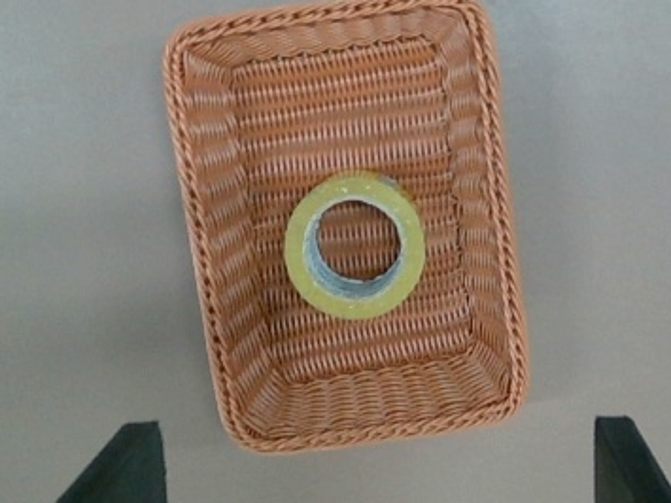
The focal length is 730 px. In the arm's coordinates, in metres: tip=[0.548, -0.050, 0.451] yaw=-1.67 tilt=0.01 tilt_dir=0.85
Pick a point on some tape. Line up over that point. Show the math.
Tape: at (341, 295)
Spot straight below the gripper: (412, 177)
Error right in the picture ~ -0.056 m
Error up in the picture ~ -0.090 m
Picture right, in the arm's axes = (cos(yaw), sin(yaw)) = (cos(-1.67), sin(-1.67)) = (-0.099, -0.995)
Picture up, in the arm's axes = (-sin(yaw), cos(yaw)) = (0.995, -0.099)
Move = error right * picture right + error up * picture up = -0.056 * (-0.099, -0.995) + (-0.090) * (0.995, -0.099) = (-0.084, 0.065) m
Target = tip + move = (0.548, -0.050) + (-0.084, 0.065) = (0.464, 0.015) m
Length of the move = sqrt((-0.084)**2 + 0.065**2) = 0.106 m
Lined up before the move (within 0.02 m)? 0.106 >= 0.02, so no
